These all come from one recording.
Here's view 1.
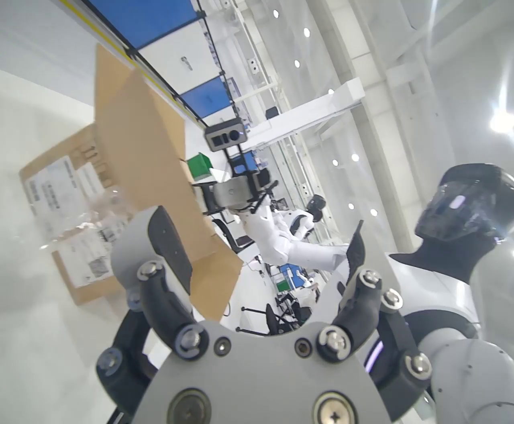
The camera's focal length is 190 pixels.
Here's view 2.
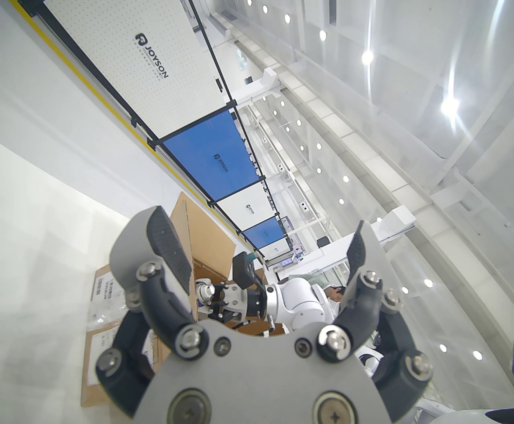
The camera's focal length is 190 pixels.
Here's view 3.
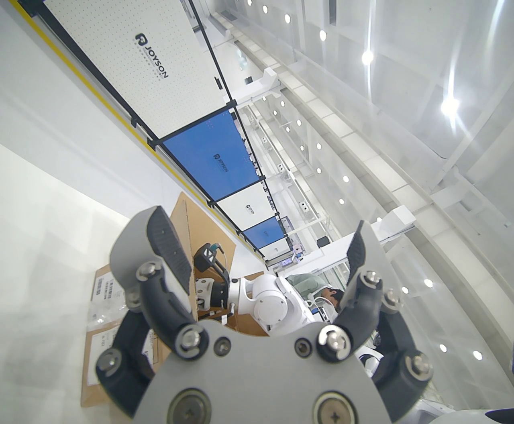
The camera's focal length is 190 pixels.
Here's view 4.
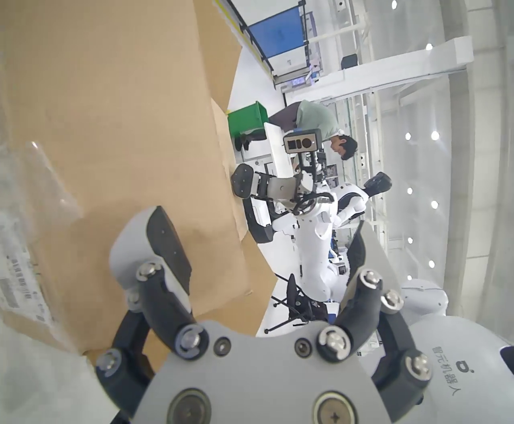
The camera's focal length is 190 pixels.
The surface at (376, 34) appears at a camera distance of 4.36 m.
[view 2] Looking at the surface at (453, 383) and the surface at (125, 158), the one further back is the surface at (453, 383).
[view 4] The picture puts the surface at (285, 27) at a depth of 3.06 m.
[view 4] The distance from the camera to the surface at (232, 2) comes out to 2.41 m.
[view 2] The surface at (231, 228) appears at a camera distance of 4.13 m.
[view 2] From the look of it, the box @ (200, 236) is 0.50 m from the camera.
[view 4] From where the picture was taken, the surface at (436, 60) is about 3.59 m away.
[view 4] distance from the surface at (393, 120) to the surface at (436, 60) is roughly 1.86 m
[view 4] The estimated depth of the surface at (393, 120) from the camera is 5.37 m.
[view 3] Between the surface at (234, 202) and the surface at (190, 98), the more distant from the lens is the surface at (234, 202).
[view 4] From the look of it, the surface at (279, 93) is 5.30 m from the camera.
